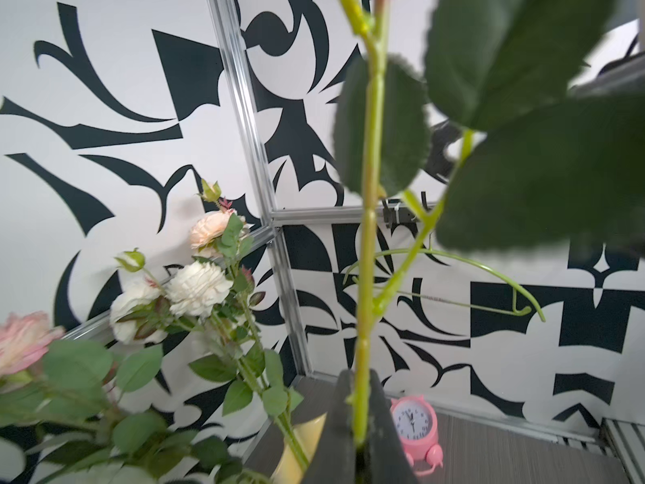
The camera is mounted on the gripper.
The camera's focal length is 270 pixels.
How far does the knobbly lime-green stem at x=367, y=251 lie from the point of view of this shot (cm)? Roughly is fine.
Approximately 8cm
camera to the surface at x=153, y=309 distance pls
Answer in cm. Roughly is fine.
Approximately 39cm
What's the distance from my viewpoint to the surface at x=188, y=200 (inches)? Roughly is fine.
Approximately 22in
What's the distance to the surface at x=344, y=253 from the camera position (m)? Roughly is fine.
Approximately 0.67m
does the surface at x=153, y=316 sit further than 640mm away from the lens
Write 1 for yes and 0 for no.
0
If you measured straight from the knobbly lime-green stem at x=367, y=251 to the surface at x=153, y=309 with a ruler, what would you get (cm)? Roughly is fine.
Approximately 39cm
